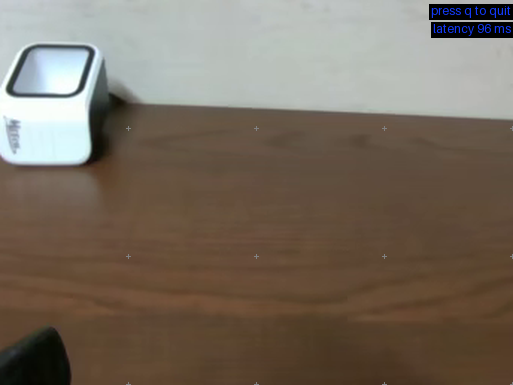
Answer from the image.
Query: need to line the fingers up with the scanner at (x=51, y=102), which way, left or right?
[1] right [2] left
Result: 2
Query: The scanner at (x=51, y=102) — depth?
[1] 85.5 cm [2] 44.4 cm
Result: 2
